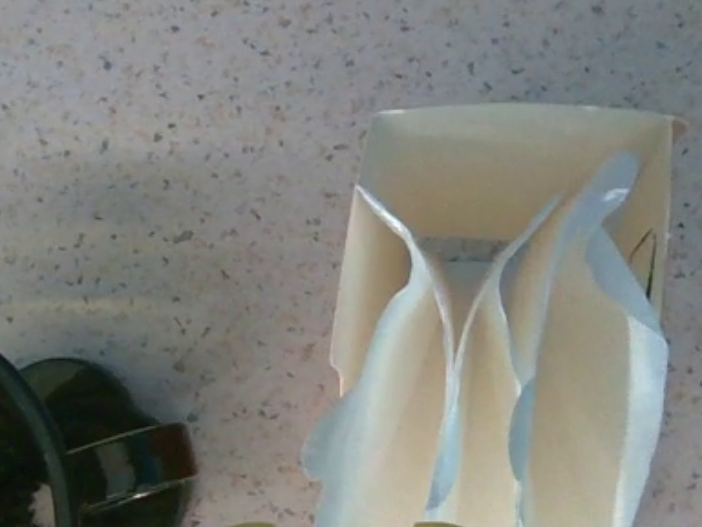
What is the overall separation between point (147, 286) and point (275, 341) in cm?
4.9

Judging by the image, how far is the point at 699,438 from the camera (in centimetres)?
20.9

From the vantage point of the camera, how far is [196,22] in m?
0.26

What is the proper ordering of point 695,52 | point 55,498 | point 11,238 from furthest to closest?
point 11,238 → point 695,52 → point 55,498

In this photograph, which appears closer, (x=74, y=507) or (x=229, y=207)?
(x=74, y=507)

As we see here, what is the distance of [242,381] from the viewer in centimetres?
23.1

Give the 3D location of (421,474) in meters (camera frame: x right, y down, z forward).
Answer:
(0.013, 0.038, 0.127)

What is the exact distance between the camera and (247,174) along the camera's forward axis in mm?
247

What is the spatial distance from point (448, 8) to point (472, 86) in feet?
0.10

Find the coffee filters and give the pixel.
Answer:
(395, 451)

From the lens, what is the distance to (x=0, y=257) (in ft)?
0.83

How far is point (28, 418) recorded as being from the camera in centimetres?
15.1

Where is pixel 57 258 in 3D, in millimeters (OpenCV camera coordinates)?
(-104, -1, 250)

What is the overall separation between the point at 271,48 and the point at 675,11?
13.5 cm

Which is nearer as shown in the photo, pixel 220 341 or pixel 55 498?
pixel 55 498

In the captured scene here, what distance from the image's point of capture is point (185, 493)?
8.85 inches

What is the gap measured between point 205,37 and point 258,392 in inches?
5.08

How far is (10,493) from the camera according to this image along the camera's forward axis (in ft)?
0.72
